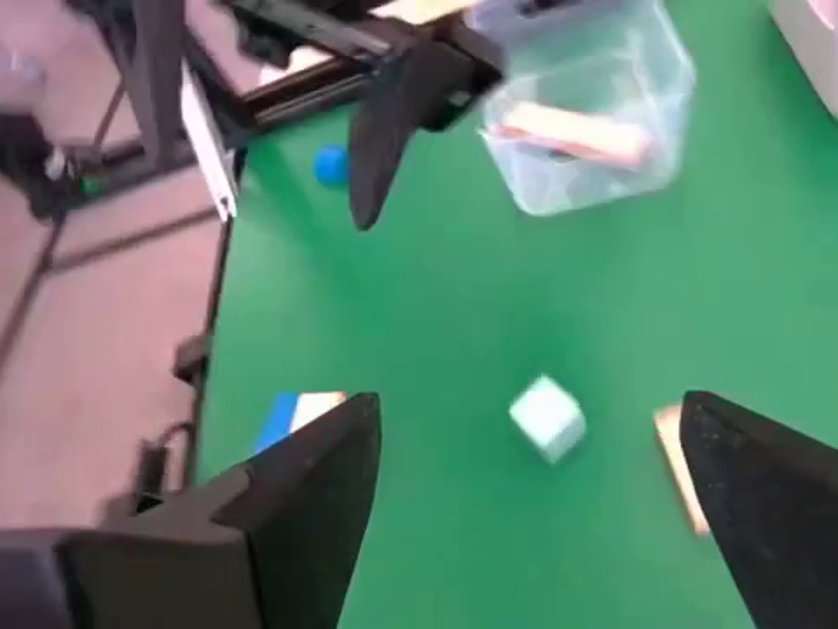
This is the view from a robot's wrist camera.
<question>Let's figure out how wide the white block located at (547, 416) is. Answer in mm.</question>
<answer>It's about 39 mm across.</answer>
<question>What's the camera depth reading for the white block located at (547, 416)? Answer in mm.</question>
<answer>The camera is 304 mm from the white block located at (547, 416).</answer>
